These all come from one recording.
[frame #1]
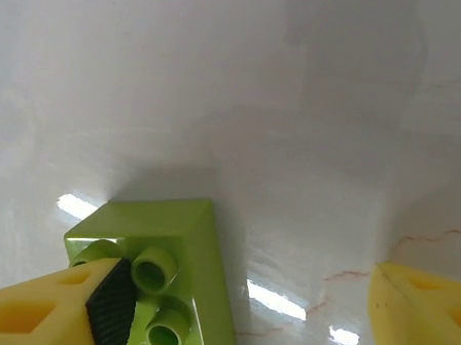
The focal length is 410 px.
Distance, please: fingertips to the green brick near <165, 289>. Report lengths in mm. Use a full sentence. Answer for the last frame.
Measured at the fingertips, my distance to the green brick near <165, 289> is 20 millimetres.
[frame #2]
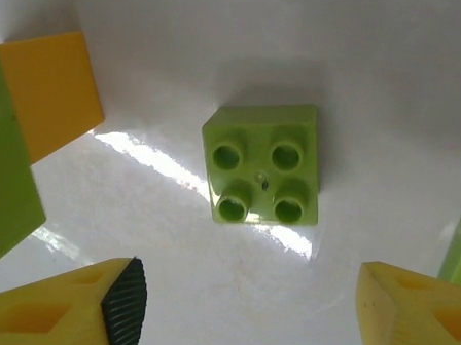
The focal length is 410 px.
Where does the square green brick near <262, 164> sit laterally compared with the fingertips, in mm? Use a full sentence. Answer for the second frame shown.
In the left-right direction, the square green brick near <262, 164> is displaced from the claw by 4 millimetres right.
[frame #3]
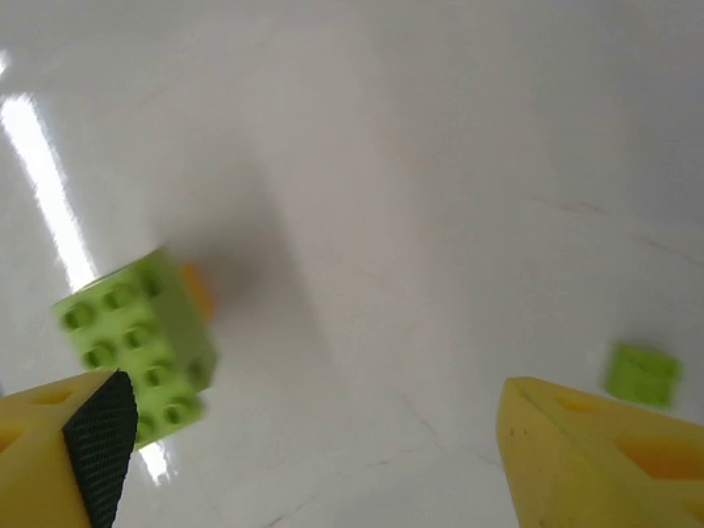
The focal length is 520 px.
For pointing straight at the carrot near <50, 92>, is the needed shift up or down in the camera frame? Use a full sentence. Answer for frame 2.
Judging by the wrist camera, the tool tip reaches alignment with the carrot near <50, 92> by moving up.
